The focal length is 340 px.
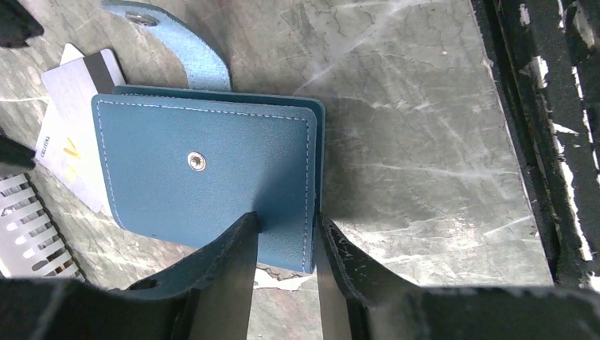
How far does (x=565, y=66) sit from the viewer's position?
10.6cm

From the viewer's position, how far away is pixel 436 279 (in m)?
0.149

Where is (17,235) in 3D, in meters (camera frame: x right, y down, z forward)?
(-0.173, 0.040, 0.207)

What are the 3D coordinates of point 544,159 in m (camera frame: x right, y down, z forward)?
(0.085, -0.004, 0.118)

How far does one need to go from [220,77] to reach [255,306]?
126 millimetres

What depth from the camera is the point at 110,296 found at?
39 millimetres

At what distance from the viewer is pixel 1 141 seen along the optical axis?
79mm

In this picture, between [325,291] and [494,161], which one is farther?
[494,161]

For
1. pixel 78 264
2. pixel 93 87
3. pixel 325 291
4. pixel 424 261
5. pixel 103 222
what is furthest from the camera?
pixel 78 264

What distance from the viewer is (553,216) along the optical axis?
12.3 centimetres

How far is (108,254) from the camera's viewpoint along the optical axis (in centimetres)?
22.4

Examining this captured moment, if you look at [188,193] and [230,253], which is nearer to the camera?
[230,253]

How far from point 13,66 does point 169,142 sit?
12.2cm

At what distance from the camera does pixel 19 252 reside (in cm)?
20.5

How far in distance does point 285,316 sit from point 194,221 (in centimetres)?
7.6

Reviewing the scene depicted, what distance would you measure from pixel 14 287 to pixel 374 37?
0.120 meters

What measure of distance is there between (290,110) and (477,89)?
2.56 inches

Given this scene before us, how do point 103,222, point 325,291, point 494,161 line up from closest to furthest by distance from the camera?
point 325,291 < point 494,161 < point 103,222

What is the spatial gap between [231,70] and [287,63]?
1.01 inches

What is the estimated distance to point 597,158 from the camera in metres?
0.112

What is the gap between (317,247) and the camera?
126 mm

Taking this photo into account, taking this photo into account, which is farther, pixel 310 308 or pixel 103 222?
pixel 103 222

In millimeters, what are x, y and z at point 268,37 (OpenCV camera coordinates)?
(-12, -52, 136)
